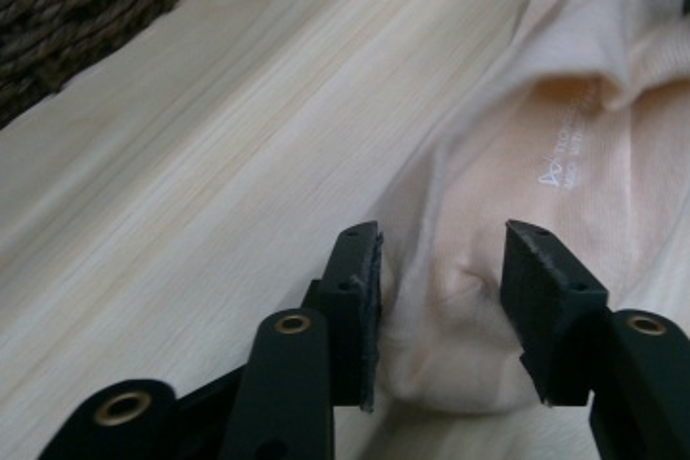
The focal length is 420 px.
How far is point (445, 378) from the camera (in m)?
0.092
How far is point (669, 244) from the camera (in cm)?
13.4
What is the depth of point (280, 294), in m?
0.119
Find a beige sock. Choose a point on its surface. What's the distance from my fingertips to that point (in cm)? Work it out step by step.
Where the fingertips would meet: pixel (441, 257), depth ≈ 11.4 cm
Beige sock: pixel (566, 148), depth ≈ 13.5 cm
Forward = object depth - fingertip depth = 13.5 - 11.4 = 2.1 cm
Right of the fingertips ≈ 4.2 cm
Down from the fingertips ≈ -3.4 cm
Straight-line distance = sqrt(forward^2 + right^2 + down^2) = sqrt(2.1^2 + 4.2^2 + (-3.4)^2) = 5.8 cm
